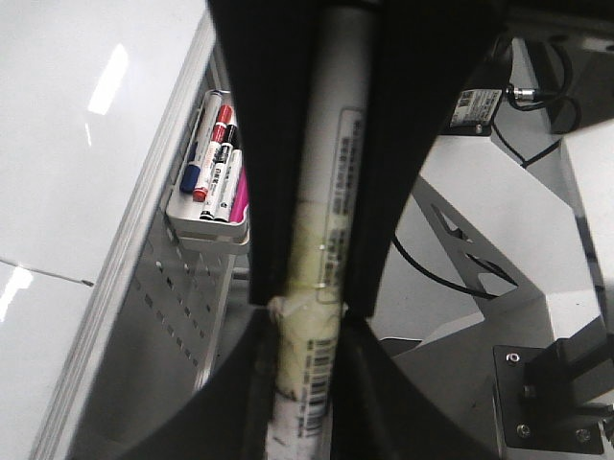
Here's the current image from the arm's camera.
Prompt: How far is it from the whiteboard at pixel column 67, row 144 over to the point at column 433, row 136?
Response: 28.2 centimetres

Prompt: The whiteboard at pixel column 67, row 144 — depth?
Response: 30.5 centimetres

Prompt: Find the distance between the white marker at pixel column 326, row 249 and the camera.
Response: 9.1 centimetres

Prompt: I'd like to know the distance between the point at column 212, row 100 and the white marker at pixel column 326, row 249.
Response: 53.4 centimetres

